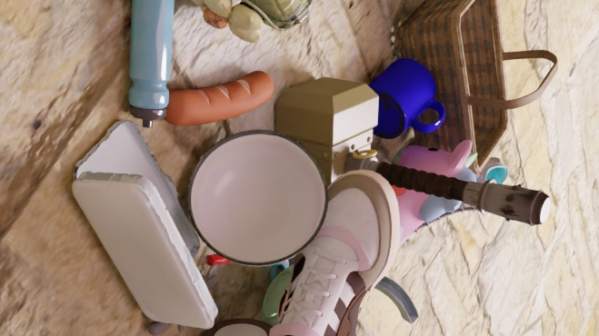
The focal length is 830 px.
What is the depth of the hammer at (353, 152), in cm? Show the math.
Edge pixels: (301, 83), (534, 225)
True size across the view ~ 32.2 cm
Apparent size = sqrt((534 - 301)**2 + (225 - 83)**2) = 273 px
Distance from the camera = focal length * true size / apparent size = 830 * 32.2 / 273 = 97.9 cm
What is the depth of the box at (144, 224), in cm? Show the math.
Edge pixels: (98, 142), (207, 329)
True size across the view ~ 21.9 cm
Apparent size = sqrt((207 - 98)**2 + (329 - 142)**2) = 216 px
Distance from the camera = focal length * true size / apparent size = 830 * 21.9 / 216 = 84.2 cm
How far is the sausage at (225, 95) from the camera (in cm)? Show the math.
Edge pixels: (166, 112), (274, 88)
True size across the view ~ 12.0 cm
Apparent size = sqrt((274 - 166)**2 + (112 - 88)**2) = 111 px
Distance from the camera = focal length * true size / apparent size = 830 * 12.0 / 111 = 89.7 cm
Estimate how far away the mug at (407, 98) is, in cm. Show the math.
Edge pixels: (398, 58), (398, 136)
True size across the view ~ 10.8 cm
Apparent size = 136 - 58 = 78 px
Distance from the camera = focal length * true size / apparent size = 830 * 10.8 / 78 = 114.9 cm
